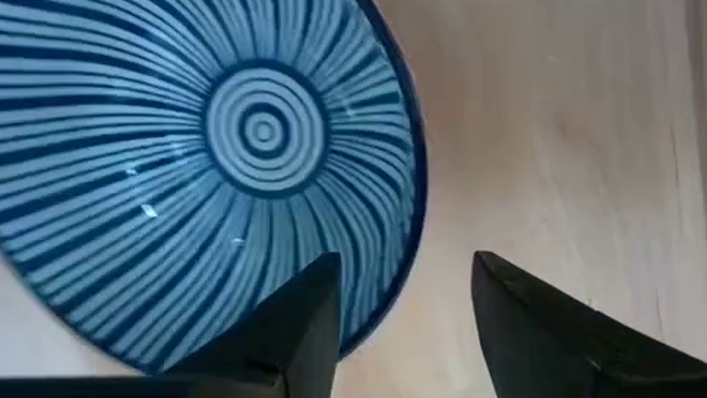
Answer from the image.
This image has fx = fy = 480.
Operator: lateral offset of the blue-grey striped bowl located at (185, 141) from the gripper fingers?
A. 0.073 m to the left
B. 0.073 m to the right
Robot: A
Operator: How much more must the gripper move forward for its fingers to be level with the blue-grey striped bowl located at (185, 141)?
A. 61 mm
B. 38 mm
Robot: A
